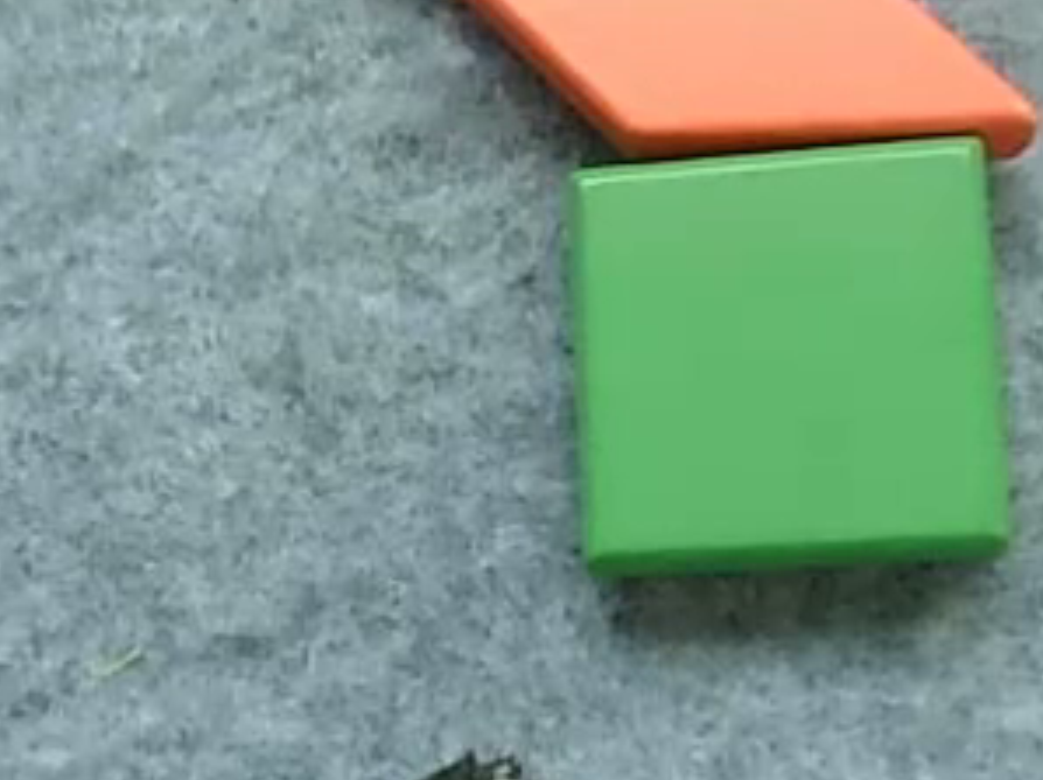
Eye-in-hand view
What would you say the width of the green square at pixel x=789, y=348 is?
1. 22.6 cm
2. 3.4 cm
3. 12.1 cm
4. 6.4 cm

2.

